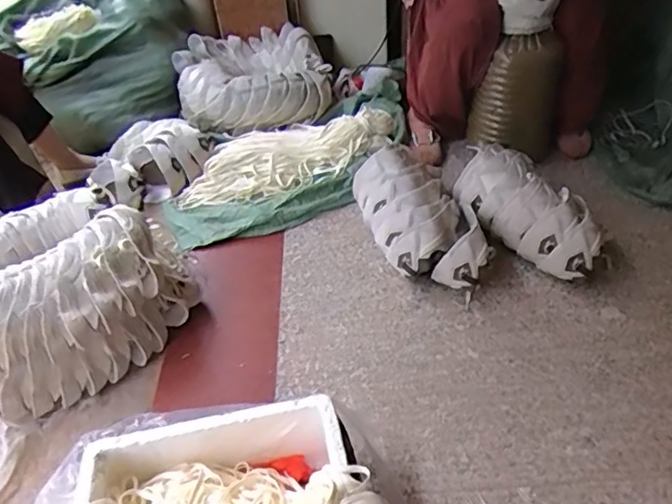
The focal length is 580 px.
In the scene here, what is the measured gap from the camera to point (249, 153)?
1.416m

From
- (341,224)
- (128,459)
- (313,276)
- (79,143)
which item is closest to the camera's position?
(128,459)

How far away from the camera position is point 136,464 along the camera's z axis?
0.789 m

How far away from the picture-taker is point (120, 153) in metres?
1.465

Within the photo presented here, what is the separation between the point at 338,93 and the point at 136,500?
1.221 metres

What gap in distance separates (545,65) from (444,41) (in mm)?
227

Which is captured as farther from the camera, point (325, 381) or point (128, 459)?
point (325, 381)

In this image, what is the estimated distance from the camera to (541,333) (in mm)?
1047

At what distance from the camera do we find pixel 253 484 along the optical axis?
76.9 centimetres

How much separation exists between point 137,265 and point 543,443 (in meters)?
0.738

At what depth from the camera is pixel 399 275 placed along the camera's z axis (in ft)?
3.801

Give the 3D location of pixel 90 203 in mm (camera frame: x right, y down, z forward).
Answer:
(-476, -94, 1126)

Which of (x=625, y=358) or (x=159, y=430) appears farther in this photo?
(x=625, y=358)

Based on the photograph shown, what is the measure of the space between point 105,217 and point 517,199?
2.555 ft

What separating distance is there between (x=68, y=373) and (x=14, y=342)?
0.102 metres

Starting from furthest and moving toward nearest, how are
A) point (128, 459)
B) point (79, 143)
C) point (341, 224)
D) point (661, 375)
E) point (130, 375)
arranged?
point (79, 143), point (341, 224), point (130, 375), point (661, 375), point (128, 459)

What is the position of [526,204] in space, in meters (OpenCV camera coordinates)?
(0.369, -0.092, 1.123)

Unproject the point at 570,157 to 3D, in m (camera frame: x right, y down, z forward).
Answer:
(0.566, -0.228, 1.399)

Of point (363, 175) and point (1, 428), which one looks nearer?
point (1, 428)

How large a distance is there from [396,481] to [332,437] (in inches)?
6.81

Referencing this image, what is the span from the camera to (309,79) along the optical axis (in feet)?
4.984

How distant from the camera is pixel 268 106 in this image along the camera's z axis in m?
1.461

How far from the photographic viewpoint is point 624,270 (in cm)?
113.8
